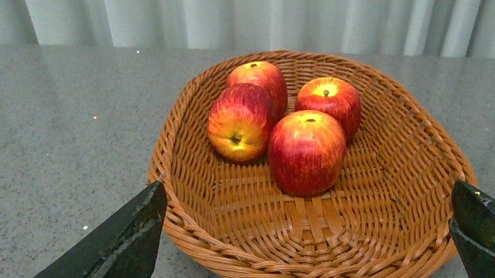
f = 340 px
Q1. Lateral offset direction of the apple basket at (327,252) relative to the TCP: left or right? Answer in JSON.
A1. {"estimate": "right"}

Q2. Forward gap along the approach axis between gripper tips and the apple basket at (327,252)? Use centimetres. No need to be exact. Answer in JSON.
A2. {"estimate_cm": 9}

